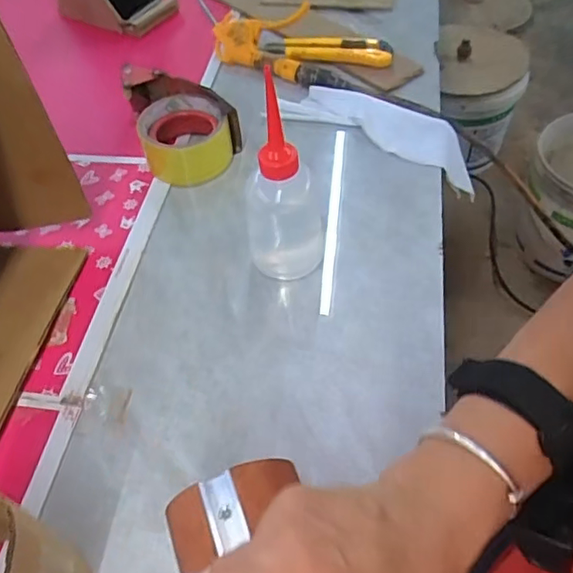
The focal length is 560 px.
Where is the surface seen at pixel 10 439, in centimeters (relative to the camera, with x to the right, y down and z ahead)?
(-20.0, 11.1, 40.7)

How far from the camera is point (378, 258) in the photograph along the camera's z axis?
50.4cm

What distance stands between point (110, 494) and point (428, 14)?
0.703 m

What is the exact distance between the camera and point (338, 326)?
0.462 meters

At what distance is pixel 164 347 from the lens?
46.0cm

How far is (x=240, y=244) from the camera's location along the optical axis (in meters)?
0.506

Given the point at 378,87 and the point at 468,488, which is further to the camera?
the point at 378,87

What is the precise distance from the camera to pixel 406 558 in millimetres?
235

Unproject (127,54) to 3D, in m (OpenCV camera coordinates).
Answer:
(-0.221, -0.321, 0.779)

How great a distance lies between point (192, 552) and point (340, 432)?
0.458 feet

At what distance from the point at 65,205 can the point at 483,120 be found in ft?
4.196

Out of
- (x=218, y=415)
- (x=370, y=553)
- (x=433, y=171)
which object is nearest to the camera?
(x=370, y=553)

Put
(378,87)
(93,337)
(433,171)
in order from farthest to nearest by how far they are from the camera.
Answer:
(378,87) > (433,171) > (93,337)

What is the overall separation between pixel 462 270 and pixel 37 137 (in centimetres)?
117.4

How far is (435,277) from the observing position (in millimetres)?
482

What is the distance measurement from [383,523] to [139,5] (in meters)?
0.766

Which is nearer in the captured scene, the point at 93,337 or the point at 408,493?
the point at 408,493

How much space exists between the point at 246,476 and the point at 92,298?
0.257 m

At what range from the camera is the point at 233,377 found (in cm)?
43.5

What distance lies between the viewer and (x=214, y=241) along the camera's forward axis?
1.729 ft

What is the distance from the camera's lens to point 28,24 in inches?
33.82

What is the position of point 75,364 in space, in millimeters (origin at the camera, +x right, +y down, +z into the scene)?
(-168, 62, 448)

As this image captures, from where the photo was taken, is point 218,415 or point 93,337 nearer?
point 218,415
